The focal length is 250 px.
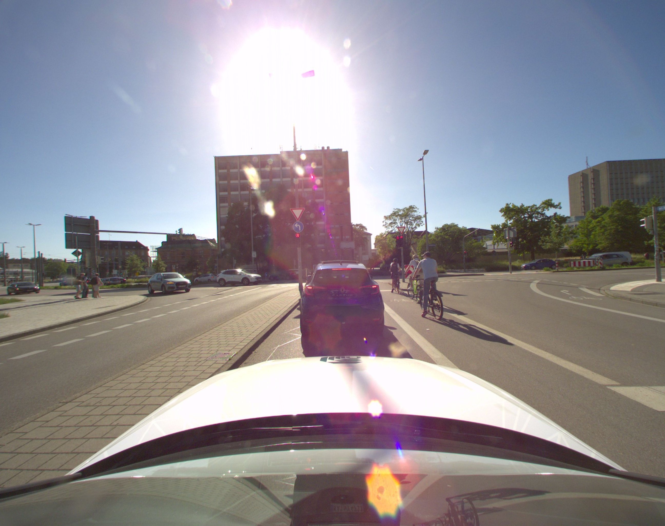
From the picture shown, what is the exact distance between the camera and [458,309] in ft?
25.8

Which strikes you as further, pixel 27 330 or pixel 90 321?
pixel 90 321

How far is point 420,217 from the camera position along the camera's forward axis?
68.3 metres

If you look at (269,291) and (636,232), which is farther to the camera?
(636,232)

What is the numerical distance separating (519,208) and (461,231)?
13.7m

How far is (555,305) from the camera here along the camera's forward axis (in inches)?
321

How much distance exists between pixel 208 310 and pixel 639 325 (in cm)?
1186

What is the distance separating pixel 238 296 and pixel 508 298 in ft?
41.5

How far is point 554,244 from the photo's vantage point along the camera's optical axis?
117 feet

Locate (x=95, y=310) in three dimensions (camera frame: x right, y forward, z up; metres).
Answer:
(-10.57, 10.86, -2.10)

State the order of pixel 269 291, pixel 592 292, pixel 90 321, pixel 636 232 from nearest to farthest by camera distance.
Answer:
pixel 90 321, pixel 592 292, pixel 269 291, pixel 636 232

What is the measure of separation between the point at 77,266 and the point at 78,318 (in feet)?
160

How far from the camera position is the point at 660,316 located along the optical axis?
6416 mm

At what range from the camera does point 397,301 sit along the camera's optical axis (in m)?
9.58

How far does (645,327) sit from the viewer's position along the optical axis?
214 inches

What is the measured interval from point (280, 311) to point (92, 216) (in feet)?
69.9

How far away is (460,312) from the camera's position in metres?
7.34

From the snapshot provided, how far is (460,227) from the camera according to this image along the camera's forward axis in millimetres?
43277

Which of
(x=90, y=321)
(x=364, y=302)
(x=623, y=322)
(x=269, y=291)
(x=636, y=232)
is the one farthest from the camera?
(x=636, y=232)

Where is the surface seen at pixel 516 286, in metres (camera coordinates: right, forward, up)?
(9.40, 13.05, -1.31)

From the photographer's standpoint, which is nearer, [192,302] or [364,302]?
[364,302]

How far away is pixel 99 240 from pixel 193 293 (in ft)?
32.2

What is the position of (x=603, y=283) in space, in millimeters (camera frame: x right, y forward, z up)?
(13323, 12458, -1074)
